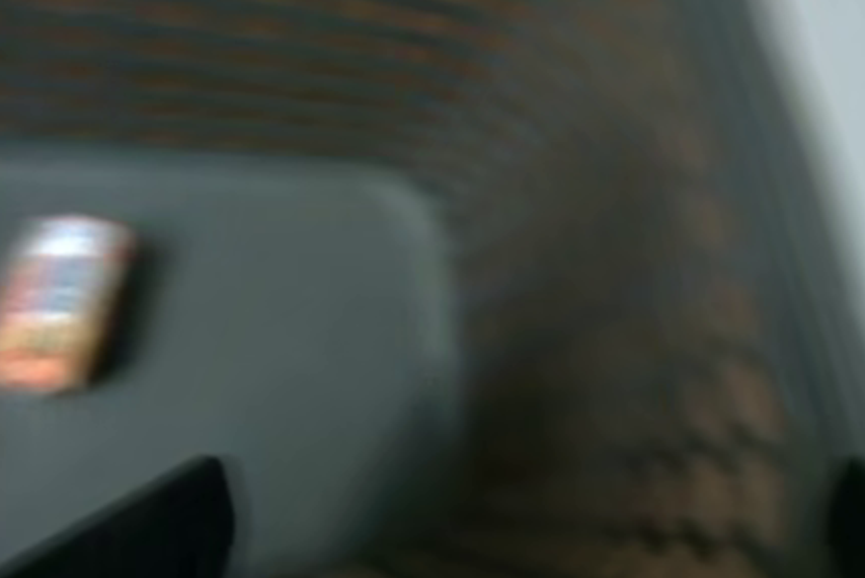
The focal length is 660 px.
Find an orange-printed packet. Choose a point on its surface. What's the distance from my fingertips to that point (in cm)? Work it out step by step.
Where the fingertips would meet: pixel (523, 495), depth ~ 9.5 cm
Orange-printed packet: pixel (59, 289), depth ~ 31.9 cm
Forward = object depth - fingertip depth = 31.9 - 9.5 = 22.4 cm
Right of the fingertips ~ -23.0 cm
Down from the fingertips ~ -2.1 cm
Straight-line distance = sqrt(forward**2 + right**2 + down**2) = sqrt(22.4**2 + (-23.0)**2 + (-2.1)**2) = 32.2 cm
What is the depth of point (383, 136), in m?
0.394
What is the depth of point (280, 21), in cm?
28.9
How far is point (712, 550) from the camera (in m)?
0.232
